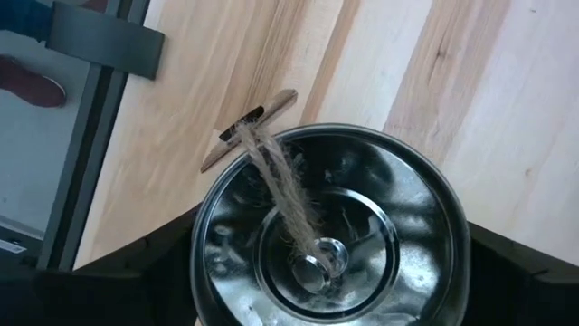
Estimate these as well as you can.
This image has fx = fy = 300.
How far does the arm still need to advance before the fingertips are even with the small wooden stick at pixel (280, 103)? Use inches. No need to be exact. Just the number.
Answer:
3
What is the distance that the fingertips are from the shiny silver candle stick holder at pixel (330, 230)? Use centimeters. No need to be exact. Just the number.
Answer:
3
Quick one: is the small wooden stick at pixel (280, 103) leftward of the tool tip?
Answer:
Yes.
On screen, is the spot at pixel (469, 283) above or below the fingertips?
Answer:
Below.
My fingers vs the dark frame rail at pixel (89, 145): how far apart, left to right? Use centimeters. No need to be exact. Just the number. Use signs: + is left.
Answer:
+13
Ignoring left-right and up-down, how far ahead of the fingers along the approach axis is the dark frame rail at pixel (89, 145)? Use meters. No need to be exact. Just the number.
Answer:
0.06
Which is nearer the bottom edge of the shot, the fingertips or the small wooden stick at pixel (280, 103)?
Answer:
The fingertips.
